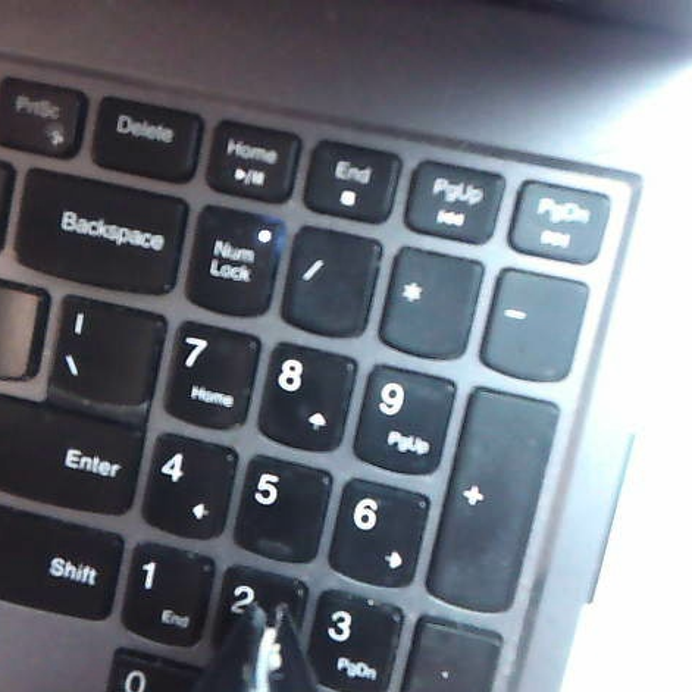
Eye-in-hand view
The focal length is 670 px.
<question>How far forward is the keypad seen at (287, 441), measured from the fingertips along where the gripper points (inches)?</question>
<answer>0.8 in</answer>
